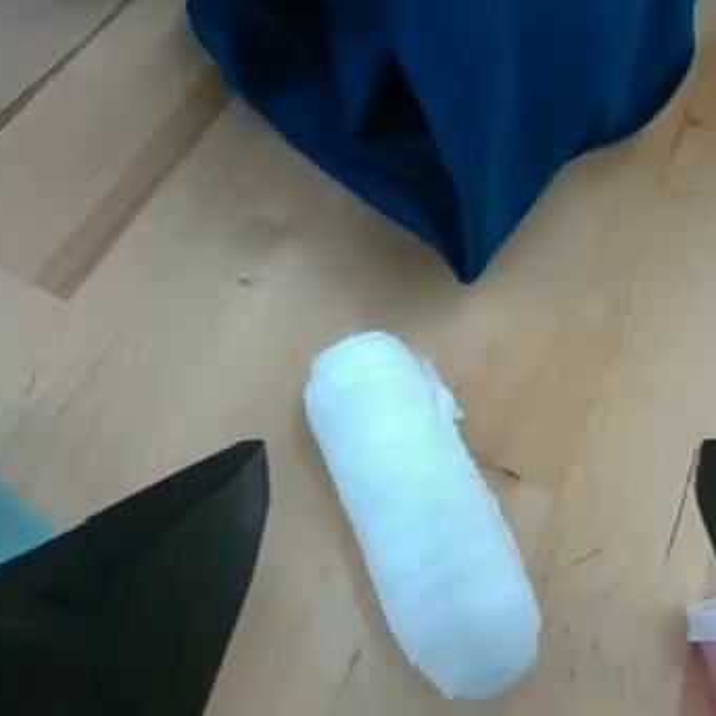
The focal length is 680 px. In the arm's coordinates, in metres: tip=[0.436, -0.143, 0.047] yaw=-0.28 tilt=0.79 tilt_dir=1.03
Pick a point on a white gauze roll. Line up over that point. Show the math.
White gauze roll: pixel (420, 512)
Where the gripper would land: (430, 503)
Gap right in the image ≈ -0.002 m
Gap up in the image ≈ -0.003 m
Image right, in the arm's axes = (cos(yaw), sin(yaw)) = (cos(-0.28), sin(-0.28)) = (0.961, -0.276)
Image up, in the arm's axes = (-sin(yaw), cos(yaw)) = (0.276, 0.961)
Move = gap right · image right + gap up · image up = -0.002 · (0.961, -0.276) + (-0.003) · (0.276, 0.961) = (-0.003, -0.002) m
Goal = tip + move = (0.436, -0.143) + (-0.003, -0.002) = (0.433, -0.145) m
Length of the move = √((-0.003)² + (-0.002)²) = 0.004 m
Already lined up (within 0.02 m)? 0.004 < 0.02, so yes
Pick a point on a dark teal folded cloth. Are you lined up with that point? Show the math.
Dark teal folded cloth: pixel (441, 80)
Where the gripper would land: (430, 503)
Gap right in the image ≈ -0.005 m
Gap up in the image ≈ 0.089 m
Image right, in the arm's axes = (cos(yaw), sin(yaw)) = (cos(-0.28), sin(-0.28)) = (0.961, -0.276)
Image up, in the arm's axes = (-sin(yaw), cos(yaw)) = (0.276, 0.961)
Move = gap right · image right + gap up · image up = -0.005 · (0.961, -0.276) + 0.089 · (0.276, 0.961) = (0.020, 0.087) m
Goal = tip + move = (0.436, -0.143) + (0.020, 0.087) = (0.456, -0.056) m
Length of the move = √(0.020² + 0.087²) = 0.089 m
Lined up (within 0.02 m)? 0.089 ≥ 0.02, so no
